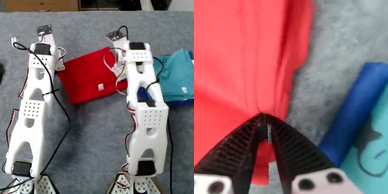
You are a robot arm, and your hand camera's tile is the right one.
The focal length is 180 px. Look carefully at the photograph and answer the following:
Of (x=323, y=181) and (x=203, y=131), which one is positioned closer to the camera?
(x=323, y=181)

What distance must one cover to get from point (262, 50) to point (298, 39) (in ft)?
0.07

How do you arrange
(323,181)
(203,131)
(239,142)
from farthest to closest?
1. (203,131)
2. (239,142)
3. (323,181)

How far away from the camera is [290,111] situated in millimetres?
128

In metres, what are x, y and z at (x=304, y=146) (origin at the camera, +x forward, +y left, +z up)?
(0.099, -0.007, -0.027)

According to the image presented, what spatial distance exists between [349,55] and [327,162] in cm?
6.5

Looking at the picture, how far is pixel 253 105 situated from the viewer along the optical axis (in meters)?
0.12

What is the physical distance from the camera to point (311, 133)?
135 mm

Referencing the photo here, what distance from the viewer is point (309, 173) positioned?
3.26 inches

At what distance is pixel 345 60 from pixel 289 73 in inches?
1.42

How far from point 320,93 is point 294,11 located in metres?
0.05

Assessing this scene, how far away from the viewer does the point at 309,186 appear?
0.08 meters

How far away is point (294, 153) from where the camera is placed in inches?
3.71

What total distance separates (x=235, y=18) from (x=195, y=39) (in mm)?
27

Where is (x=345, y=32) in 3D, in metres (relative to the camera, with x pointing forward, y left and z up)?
(0.110, -0.032, 0.038)

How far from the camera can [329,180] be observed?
0.260ft

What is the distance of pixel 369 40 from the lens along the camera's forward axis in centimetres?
11.2

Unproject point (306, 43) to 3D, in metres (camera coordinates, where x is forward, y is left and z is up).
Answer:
(0.107, -0.009, 0.031)

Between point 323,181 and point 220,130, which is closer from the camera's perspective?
point 323,181

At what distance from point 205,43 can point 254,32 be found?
0.03 metres

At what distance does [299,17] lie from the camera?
0.332ft

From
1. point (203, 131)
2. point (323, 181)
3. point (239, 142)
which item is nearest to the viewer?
point (323, 181)

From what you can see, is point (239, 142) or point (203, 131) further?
point (203, 131)
